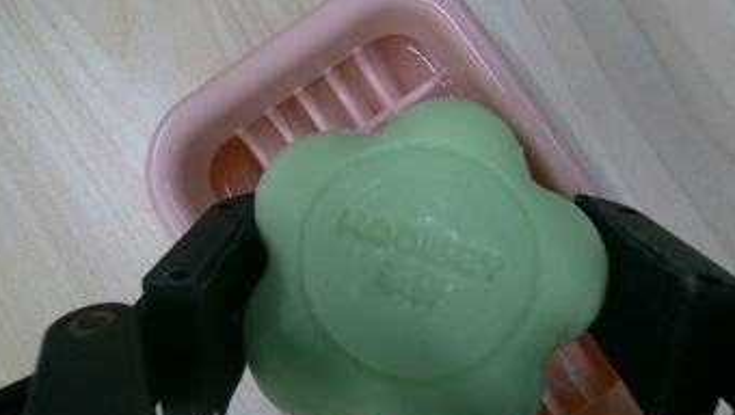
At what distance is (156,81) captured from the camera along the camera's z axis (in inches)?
5.50

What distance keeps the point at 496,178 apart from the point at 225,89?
0.065 meters

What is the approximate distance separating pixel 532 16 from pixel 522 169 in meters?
0.077

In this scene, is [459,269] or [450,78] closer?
[459,269]

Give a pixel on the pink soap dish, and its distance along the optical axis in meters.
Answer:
[195, 135], 0.107 meters

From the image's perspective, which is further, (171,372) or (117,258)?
(117,258)

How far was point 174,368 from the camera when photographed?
0.069 m

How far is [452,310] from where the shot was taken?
0.226 feet

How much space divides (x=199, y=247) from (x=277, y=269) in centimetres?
1.3

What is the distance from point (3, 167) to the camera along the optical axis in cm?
14.4

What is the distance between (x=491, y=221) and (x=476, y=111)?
0.020 m

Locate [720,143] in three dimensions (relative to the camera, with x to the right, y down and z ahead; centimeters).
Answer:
(9.9, -1.8, 12.9)

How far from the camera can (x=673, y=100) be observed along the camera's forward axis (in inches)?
5.09

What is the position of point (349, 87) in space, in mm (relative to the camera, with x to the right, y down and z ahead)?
(-4, -30, 115)

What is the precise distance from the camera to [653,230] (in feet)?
0.260

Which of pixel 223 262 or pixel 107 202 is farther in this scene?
pixel 107 202

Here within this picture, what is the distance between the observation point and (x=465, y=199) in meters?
0.070

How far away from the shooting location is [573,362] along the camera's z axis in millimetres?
104
